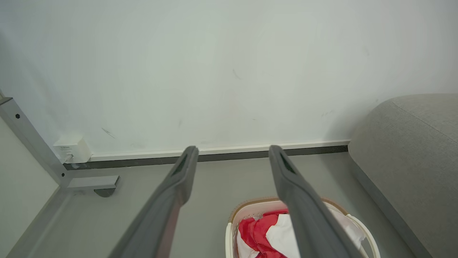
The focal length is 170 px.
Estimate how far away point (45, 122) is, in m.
0.601
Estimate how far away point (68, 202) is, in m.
0.609
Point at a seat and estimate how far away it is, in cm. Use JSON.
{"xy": [411, 150], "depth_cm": 41.9}
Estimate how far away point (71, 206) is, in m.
0.596
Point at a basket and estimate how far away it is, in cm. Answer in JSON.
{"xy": [228, 236], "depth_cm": 36.1}
